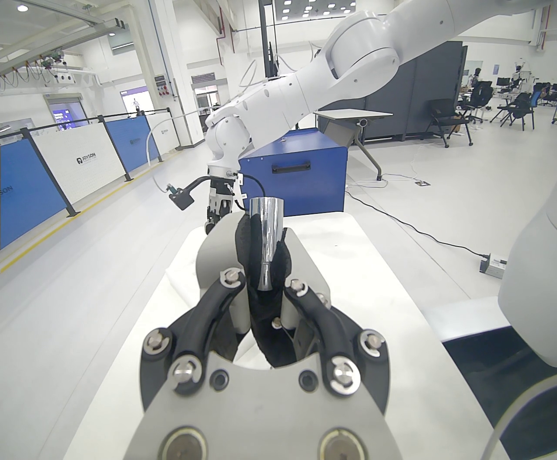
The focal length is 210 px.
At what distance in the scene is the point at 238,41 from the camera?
572.0 centimetres

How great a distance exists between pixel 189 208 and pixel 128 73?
5.064 metres

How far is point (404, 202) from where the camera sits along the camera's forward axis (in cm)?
202.6

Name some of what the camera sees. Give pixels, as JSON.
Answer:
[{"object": "lock", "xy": [266, 235]}]

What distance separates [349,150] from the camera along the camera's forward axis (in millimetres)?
3832

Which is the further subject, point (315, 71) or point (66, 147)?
point (66, 147)

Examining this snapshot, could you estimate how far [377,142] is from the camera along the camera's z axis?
4.055m

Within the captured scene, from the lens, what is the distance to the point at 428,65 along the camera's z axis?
3.100m

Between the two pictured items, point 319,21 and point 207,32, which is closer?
point 319,21

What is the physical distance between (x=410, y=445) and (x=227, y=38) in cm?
810.3

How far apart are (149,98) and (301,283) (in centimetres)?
683.6

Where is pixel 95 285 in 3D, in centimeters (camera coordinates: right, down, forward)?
(-130.2, 38.8, 152.7)

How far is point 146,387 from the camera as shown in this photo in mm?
60

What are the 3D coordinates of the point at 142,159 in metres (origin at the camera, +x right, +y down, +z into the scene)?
(-2.621, -1.586, 4.328)

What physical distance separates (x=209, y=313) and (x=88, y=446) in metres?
0.411

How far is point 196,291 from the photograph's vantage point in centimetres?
47.6

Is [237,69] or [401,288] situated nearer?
[401,288]

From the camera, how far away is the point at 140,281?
1.508 m
